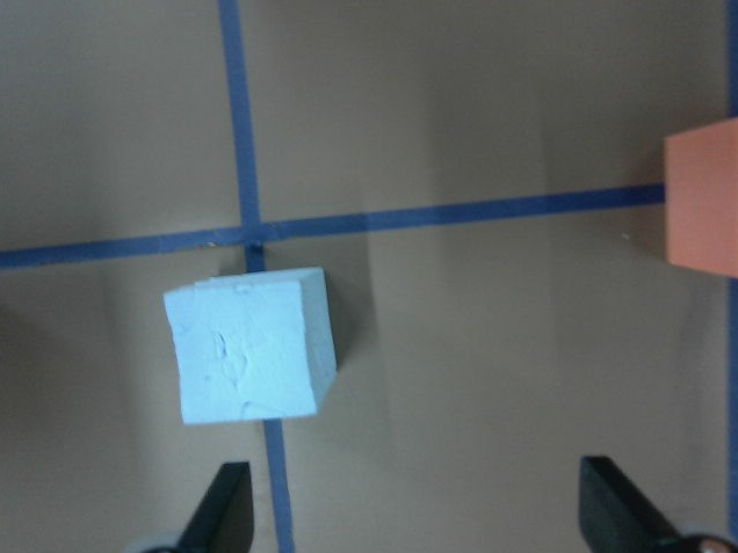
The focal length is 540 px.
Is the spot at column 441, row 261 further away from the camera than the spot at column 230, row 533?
Yes
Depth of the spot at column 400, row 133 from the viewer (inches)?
10.6 inches from the camera.
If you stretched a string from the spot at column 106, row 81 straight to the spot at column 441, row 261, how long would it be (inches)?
roughly 7.7 inches
